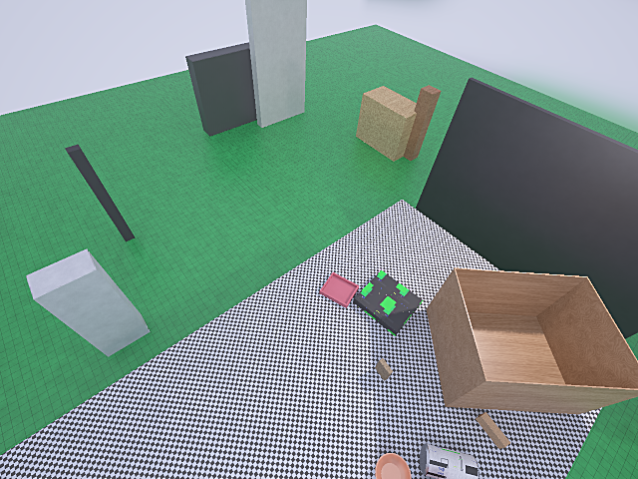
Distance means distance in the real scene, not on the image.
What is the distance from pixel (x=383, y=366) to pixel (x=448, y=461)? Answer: about 0.25 meters
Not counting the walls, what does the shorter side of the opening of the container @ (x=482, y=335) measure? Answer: about 0.30 meters
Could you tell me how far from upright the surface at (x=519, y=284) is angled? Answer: about 0 degrees
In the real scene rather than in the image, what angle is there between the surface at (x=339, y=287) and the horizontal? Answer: about 0 degrees
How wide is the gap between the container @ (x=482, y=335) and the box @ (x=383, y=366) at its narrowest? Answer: about 0.15 meters
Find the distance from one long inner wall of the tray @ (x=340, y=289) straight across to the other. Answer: about 0.08 meters
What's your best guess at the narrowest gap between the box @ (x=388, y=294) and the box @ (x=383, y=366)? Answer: about 0.11 meters
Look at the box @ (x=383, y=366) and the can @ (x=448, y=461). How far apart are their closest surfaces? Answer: about 0.17 meters
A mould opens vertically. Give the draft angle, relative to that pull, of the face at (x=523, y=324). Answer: about 90 degrees
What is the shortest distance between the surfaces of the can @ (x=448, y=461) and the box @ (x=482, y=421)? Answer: about 0.09 meters
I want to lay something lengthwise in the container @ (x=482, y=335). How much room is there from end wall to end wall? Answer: about 0.38 meters
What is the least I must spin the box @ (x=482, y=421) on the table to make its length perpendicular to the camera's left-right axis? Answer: about 35 degrees
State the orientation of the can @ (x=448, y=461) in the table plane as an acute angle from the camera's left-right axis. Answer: about 12 degrees
